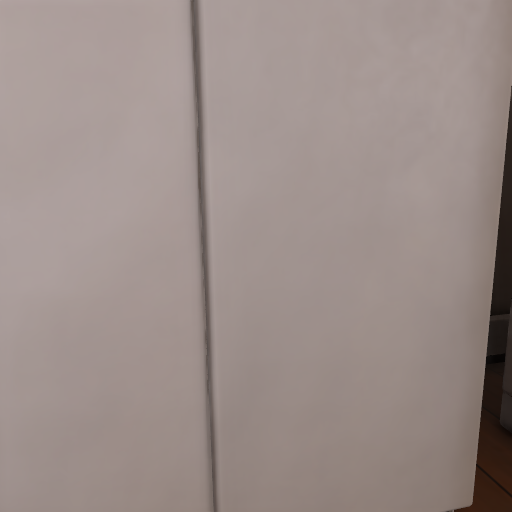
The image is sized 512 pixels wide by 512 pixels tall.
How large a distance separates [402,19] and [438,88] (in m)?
0.080

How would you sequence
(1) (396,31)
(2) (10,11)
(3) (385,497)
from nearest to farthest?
(2) (10,11) < (1) (396,31) < (3) (385,497)

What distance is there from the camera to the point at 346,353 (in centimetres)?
53.5

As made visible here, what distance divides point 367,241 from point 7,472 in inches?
17.35

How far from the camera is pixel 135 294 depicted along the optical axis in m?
0.471

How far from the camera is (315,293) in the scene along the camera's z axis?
51.0 centimetres

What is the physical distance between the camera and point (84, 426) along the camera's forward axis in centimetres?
48.6

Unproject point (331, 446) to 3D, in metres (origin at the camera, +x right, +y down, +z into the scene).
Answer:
(0.089, 0.224, 0.555)

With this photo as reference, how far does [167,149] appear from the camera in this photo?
0.451 meters

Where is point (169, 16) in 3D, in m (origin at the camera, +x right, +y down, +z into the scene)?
(-0.079, -0.218, 0.429)

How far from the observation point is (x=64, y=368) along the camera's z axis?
0.469m

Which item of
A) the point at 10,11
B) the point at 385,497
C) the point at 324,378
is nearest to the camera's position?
the point at 10,11

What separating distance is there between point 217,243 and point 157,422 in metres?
0.205

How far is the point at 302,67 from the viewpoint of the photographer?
0.458 m

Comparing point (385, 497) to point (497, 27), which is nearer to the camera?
point (497, 27)

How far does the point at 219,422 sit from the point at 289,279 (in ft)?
0.569

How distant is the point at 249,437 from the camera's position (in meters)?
0.525

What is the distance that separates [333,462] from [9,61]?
53.5 cm

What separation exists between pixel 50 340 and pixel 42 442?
10.9cm

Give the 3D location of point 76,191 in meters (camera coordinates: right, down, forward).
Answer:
(-0.167, -0.060, 0.439)

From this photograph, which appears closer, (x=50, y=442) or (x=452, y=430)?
(x=50, y=442)

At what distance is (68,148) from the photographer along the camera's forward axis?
0.430 m
